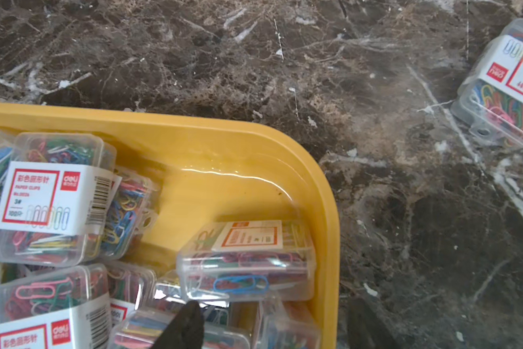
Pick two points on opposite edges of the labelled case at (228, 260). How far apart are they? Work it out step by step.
Actual span ≈ 6.9 cm
Opposite edges: (176, 262), (315, 259)
Span in the image = √((315 - 176)² + (262 - 259)²) = 139 px
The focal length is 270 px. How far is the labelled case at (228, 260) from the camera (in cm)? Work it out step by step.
Depth = focal length · actual span / span in the image = 270 · 6.9 / 139 = 13.4 cm
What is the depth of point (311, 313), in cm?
13.0
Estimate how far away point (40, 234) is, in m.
0.144
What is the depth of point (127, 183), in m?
0.174
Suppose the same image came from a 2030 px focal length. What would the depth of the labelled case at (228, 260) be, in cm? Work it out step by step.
Depth = focal length · actual span / span in the image = 2030 · 6.9 / 139 = 100.8 cm
